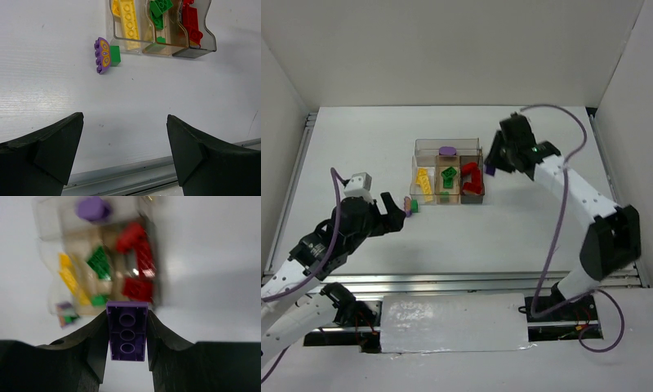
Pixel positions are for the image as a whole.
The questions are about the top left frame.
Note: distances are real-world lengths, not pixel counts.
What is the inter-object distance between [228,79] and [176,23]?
23.3 cm

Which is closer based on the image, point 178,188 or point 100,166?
point 100,166

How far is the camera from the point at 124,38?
277mm

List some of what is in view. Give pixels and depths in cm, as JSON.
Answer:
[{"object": "small green brick", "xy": [115, 55], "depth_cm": 30.1}, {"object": "white table", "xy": [163, 102], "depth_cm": 36.8}]

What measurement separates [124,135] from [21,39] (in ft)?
0.839

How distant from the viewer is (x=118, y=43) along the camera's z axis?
0.986 feet

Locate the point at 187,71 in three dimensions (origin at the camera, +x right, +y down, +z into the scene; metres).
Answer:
(0.143, -0.071, 0.402)

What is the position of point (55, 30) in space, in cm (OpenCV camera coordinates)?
(-13.9, -12.8, 29.4)

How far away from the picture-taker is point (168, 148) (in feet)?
1.195

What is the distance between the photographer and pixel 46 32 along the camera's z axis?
0.947 feet

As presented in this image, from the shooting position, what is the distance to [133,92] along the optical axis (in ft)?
1.124

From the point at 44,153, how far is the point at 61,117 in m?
0.216

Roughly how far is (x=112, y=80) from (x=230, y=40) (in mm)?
391

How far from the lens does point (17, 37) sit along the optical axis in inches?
10.65

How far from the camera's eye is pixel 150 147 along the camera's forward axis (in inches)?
13.68

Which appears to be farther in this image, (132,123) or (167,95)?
(167,95)

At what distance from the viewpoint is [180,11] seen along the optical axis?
1.144ft
